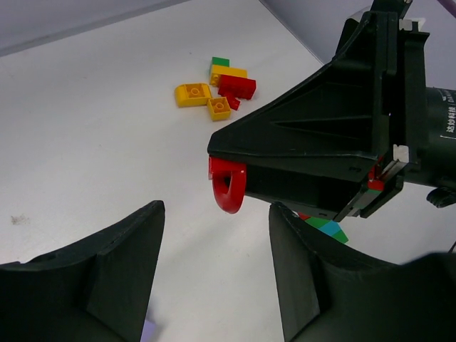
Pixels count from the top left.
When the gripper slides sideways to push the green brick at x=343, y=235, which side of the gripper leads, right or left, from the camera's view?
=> right
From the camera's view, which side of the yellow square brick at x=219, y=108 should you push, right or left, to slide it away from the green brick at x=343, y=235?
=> right
